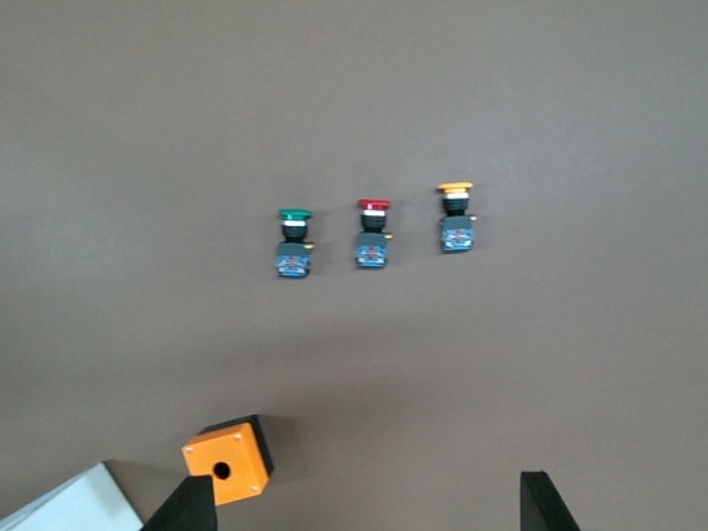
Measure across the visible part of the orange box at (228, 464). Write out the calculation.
Physical size ≈ 8.8 cm
Opposite edges: (217, 427), (240, 499)
Size in the image = sqrt((240 - 217)^2 + (499 - 427)^2) = 76 px
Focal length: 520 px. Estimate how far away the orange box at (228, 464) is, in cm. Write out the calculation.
Distance from the camera = focal length * physical size / size in the image = 520 * 8.8 / 76 = 60.2 cm
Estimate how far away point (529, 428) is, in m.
0.646
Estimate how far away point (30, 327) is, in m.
0.643
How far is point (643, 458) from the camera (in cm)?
64.7
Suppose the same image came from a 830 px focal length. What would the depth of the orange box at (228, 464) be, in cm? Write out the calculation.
Distance from the camera = focal length * physical size / size in the image = 830 * 8.8 / 76 = 96.1 cm
